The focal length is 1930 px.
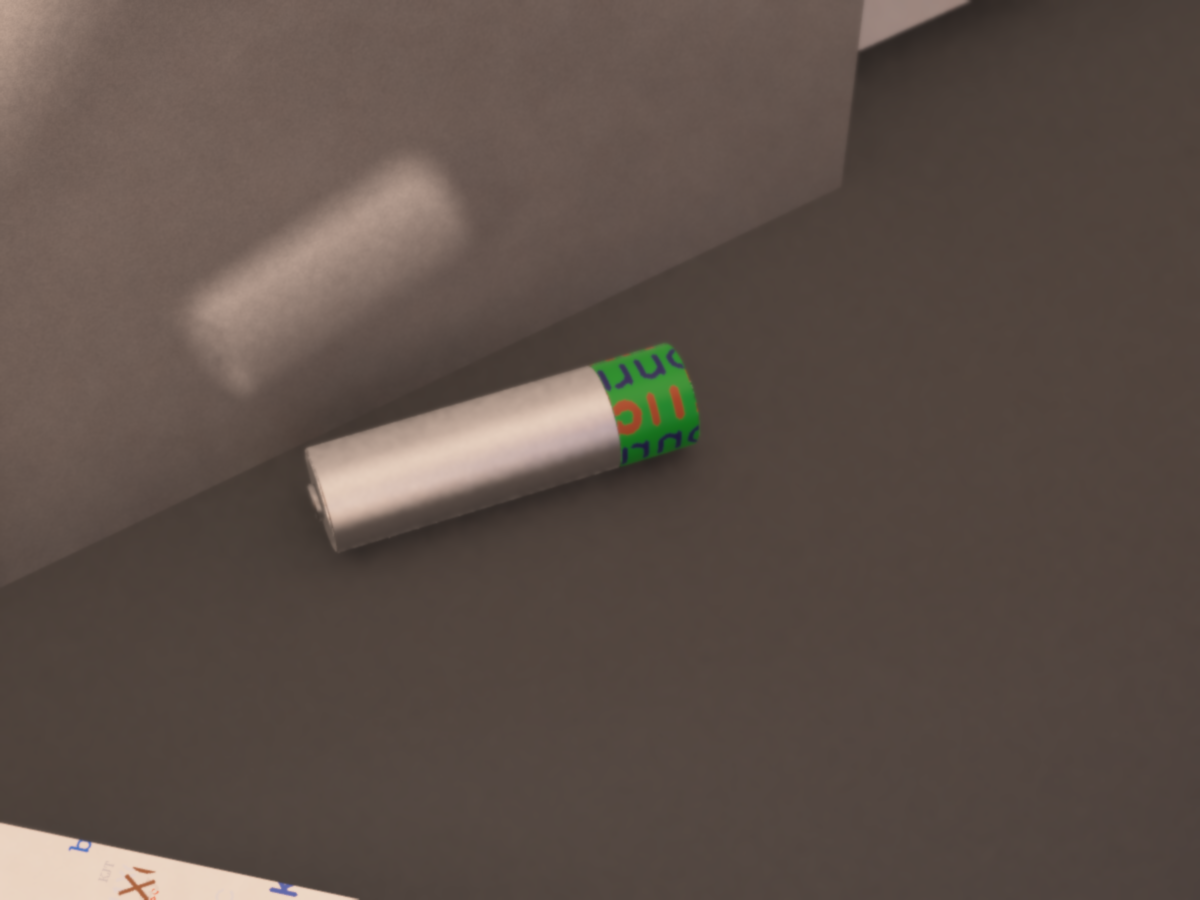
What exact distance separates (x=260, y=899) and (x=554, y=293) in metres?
0.13

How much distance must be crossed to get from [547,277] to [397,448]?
4.9 centimetres

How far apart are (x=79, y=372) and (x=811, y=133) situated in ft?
0.47

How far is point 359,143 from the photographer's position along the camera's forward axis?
0.30 meters

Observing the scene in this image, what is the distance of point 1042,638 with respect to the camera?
31.5 centimetres

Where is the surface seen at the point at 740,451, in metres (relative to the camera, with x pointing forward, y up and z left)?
(0.339, 0.000, -0.025)

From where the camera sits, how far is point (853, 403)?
34.5 centimetres

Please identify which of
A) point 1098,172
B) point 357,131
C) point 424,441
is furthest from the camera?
point 1098,172

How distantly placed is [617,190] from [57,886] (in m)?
0.15

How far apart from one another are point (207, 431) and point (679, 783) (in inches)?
3.90

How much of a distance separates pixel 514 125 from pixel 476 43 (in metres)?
0.02

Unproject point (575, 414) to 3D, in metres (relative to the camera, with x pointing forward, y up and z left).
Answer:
(0.322, 0.006, 0.004)

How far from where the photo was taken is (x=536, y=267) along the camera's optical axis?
1.125ft

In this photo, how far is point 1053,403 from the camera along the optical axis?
1.131 feet

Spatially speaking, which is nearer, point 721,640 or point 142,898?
point 142,898

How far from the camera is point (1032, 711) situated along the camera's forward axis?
306 millimetres

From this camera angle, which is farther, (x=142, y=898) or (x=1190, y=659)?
(x=1190, y=659)

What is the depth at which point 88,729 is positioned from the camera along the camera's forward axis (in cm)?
30.6

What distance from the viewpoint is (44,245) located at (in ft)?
0.91

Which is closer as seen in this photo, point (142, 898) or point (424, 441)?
point (142, 898)

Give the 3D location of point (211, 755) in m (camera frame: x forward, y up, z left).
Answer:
(0.303, -0.048, 0.061)

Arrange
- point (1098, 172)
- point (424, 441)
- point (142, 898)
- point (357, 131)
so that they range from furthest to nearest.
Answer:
point (1098, 172) → point (424, 441) → point (357, 131) → point (142, 898)

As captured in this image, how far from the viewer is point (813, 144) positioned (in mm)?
364
